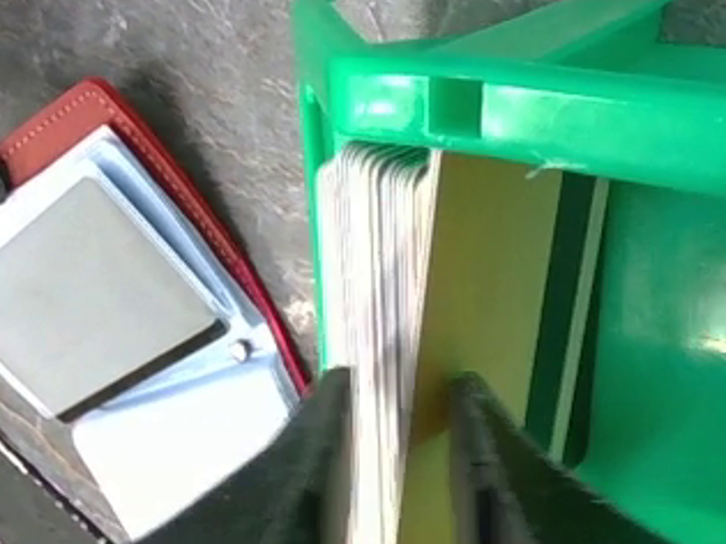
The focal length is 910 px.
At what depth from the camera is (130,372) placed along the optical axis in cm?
26.2

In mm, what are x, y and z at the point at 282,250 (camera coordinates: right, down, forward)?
(-20, -6, 234)

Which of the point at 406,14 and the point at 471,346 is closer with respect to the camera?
the point at 471,346

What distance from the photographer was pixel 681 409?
0.182 m

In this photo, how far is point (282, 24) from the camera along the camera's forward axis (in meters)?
0.208

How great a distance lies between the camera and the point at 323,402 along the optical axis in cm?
12.7

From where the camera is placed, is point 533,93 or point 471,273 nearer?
point 533,93

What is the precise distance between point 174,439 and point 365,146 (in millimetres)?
172

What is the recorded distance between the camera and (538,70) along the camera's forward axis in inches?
3.88

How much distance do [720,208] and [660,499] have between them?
0.207 ft

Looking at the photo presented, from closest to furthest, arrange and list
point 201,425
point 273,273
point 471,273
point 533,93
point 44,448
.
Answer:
point 533,93 < point 471,273 < point 273,273 < point 201,425 < point 44,448

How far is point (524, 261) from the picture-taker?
141 millimetres

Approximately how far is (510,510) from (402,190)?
0.049m

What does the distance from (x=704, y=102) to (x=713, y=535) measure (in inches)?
4.94

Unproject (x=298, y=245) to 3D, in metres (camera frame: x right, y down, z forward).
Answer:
(-0.016, -0.007, 0.230)

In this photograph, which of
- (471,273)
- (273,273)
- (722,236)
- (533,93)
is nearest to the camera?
(533,93)

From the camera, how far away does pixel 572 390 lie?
170 mm

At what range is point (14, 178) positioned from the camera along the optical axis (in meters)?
0.243

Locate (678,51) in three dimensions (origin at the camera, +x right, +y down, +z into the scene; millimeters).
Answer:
(55, -39, 155)

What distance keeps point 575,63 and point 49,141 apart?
0.515 feet

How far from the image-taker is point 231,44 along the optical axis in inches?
8.56

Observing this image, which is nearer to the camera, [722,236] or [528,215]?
[528,215]

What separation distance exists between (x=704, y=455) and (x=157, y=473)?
0.565 ft
